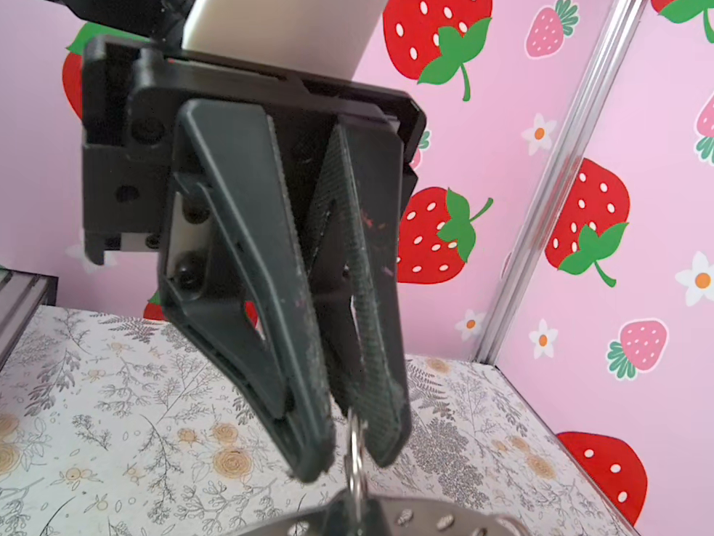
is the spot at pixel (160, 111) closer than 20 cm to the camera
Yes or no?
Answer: yes
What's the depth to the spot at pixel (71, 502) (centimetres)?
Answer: About 41 cm from the camera.
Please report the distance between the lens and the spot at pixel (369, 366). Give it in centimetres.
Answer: Approximately 11 cm.
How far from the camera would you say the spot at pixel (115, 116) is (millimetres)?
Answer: Close to 128 mm.
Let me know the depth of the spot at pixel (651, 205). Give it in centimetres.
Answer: It's roughly 68 cm from the lens.
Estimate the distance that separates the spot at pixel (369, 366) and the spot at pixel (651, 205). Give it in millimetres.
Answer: roughly 712 mm
